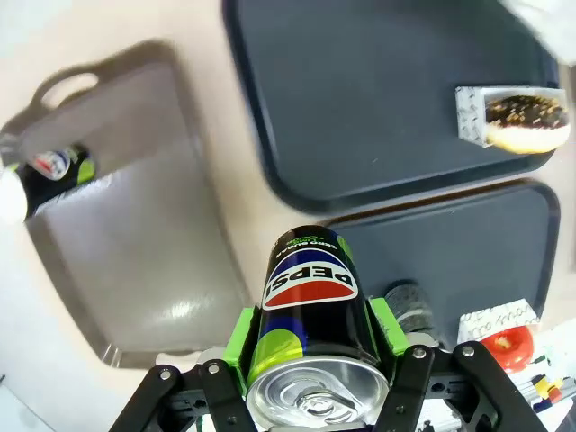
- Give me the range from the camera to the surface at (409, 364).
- about 0.088 meters
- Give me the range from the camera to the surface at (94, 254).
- about 0.367 meters
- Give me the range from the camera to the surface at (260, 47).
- about 0.263 meters
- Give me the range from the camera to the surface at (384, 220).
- about 0.332 meters
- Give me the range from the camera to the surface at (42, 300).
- about 0.418 meters
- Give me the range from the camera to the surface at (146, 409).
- about 0.076 meters
